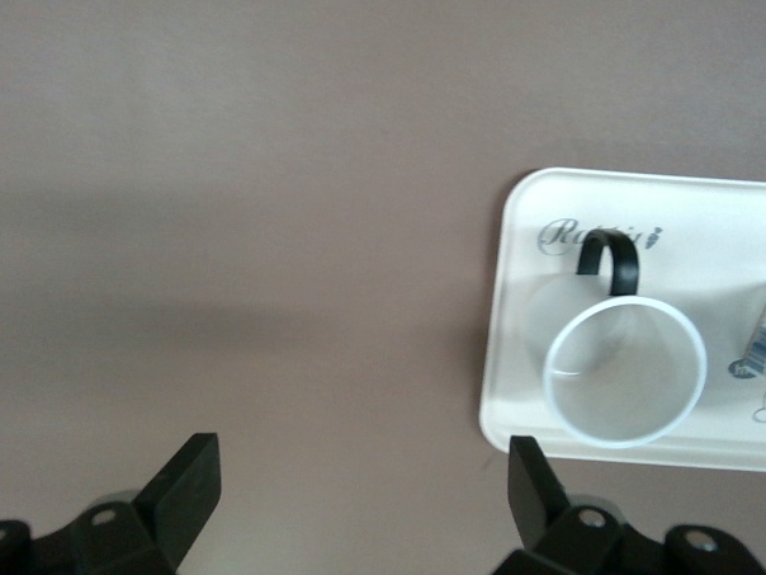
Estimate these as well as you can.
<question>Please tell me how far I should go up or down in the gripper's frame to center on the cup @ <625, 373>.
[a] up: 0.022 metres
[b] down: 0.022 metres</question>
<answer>b</answer>
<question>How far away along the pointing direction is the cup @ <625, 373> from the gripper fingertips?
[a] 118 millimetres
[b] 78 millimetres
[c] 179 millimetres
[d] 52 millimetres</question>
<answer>c</answer>
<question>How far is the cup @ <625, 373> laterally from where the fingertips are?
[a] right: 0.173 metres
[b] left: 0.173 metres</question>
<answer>a</answer>
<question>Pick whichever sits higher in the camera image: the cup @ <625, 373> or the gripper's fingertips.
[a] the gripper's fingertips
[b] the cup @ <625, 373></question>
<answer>b</answer>
